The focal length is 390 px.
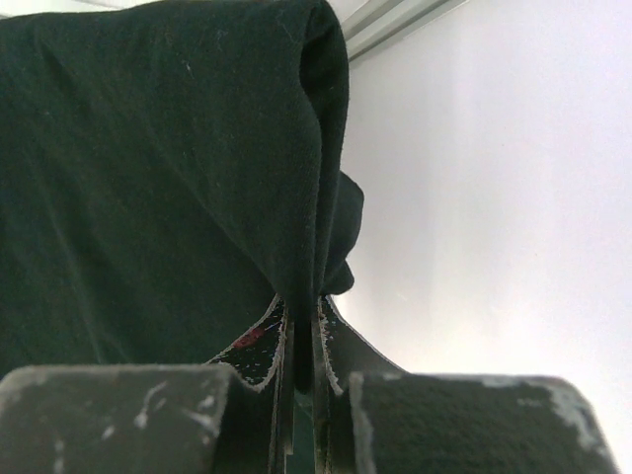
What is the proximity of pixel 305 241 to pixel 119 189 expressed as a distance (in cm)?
11.9

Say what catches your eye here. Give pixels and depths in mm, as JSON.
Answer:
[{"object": "black fabric", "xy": [168, 188], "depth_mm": 181}]

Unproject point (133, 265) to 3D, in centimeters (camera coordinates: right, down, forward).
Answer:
(-9.4, 1.3, 19.8)

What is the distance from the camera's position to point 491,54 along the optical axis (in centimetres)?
25.9

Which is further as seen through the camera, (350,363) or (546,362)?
(546,362)

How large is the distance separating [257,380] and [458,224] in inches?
10.32

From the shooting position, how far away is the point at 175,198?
18.1 centimetres

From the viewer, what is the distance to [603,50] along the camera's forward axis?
20.1 cm

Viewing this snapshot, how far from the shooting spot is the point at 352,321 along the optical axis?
43.0 centimetres

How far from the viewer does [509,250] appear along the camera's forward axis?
0.260 meters

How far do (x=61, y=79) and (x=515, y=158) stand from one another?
0.261m

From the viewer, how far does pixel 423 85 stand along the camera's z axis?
1.033 feet

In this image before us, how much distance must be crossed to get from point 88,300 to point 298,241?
0.497 ft

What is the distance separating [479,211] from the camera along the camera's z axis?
0.914 feet

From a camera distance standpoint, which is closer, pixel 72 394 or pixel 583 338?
pixel 72 394

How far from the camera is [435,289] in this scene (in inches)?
12.63

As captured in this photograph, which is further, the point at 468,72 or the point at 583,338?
the point at 468,72

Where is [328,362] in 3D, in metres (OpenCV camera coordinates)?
(0.002, 0.024, 0.077)
